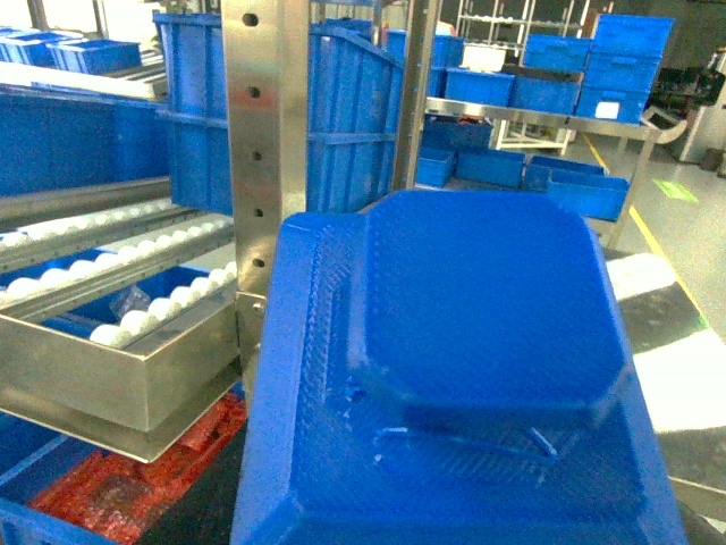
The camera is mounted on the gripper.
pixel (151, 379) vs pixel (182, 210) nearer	pixel (151, 379)
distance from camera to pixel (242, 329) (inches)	18
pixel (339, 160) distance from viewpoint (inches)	33
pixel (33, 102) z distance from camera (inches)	29
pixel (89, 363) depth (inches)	14
